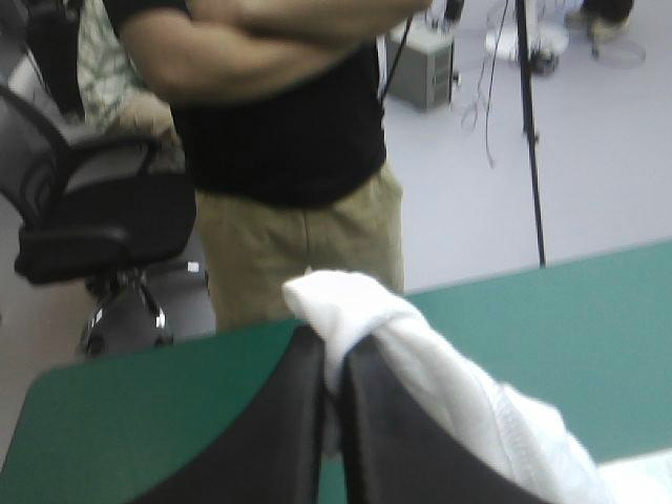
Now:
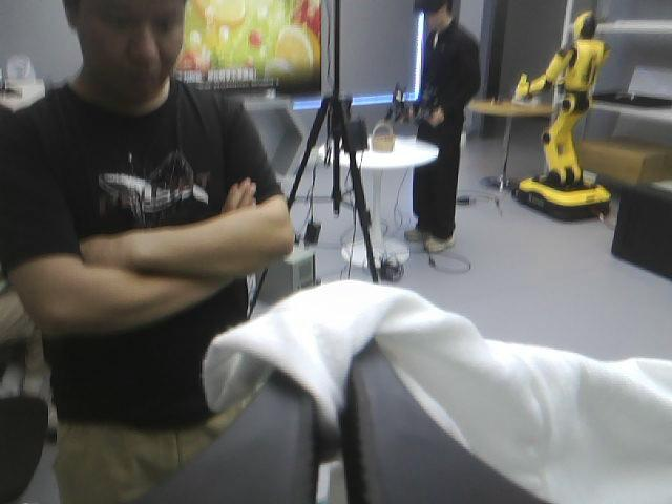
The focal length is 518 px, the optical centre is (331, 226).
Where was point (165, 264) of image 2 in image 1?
[278, 22]
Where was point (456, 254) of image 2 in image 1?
[628, 42]
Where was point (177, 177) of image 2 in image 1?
out of view
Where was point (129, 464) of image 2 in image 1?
[261, 235]
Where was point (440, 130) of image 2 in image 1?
out of view
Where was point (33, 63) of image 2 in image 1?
out of view
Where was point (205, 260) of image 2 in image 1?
[323, 19]
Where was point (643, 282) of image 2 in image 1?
out of view
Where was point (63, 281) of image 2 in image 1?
[172, 41]
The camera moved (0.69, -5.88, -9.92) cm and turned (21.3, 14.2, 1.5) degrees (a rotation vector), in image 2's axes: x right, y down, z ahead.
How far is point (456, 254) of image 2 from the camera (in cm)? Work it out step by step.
Match in image 1: (628, 42)
Lens distortion: small
With the camera's turn undone = (628, 42) rotated by (-21.3, -14.2, -1.5) degrees = (462, 245)
Parallax in y = 245 - 254 = -9 px, too small to triangulate
Estimated depth: about 367.3 cm
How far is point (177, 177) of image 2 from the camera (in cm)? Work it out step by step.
Match in image 1: out of view, so can't triangulate
Estimated depth: about 84.3 cm
